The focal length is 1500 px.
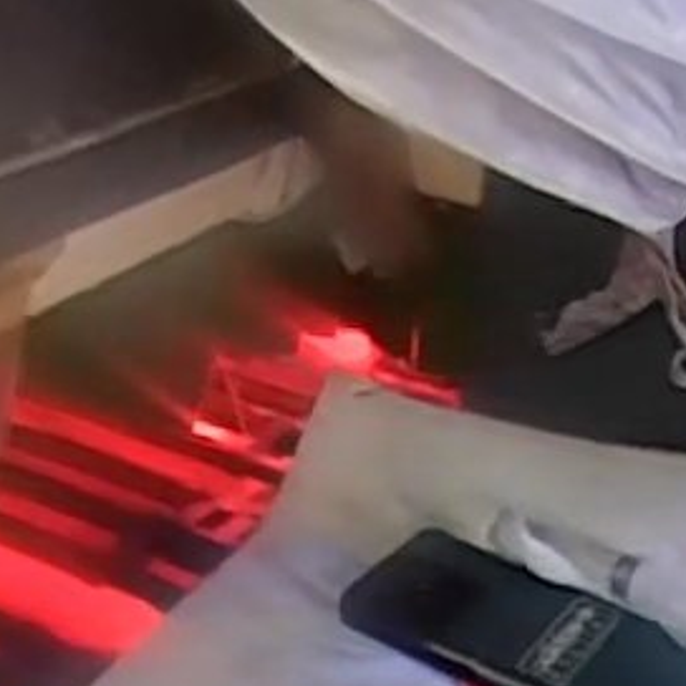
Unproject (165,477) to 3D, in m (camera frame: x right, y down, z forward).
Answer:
(-0.102, 0.078, 0.867)

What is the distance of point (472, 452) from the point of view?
0.759 metres

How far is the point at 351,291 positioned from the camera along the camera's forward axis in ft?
2.476

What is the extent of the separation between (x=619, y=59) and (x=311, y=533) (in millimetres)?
324

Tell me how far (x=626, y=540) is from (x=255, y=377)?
1.116 feet

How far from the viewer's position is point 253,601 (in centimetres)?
68.4

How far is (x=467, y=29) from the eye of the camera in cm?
48.4

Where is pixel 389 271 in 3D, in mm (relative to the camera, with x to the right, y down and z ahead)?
(24, -36, 753)

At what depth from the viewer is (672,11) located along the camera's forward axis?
48.6cm

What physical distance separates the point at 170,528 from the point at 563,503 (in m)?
0.221

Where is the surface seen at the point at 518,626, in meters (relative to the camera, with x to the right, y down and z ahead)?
(0.079, 0.128, 0.671)

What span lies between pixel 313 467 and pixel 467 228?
0.469 ft

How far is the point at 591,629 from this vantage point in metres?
0.672

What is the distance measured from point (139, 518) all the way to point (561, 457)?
23.2 cm

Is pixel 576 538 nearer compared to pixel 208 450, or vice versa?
pixel 576 538

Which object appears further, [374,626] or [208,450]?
[208,450]

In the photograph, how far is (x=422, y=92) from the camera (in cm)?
49.3

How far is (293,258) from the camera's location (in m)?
0.724

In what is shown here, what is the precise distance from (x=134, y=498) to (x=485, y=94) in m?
0.411

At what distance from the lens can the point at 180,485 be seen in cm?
86.5
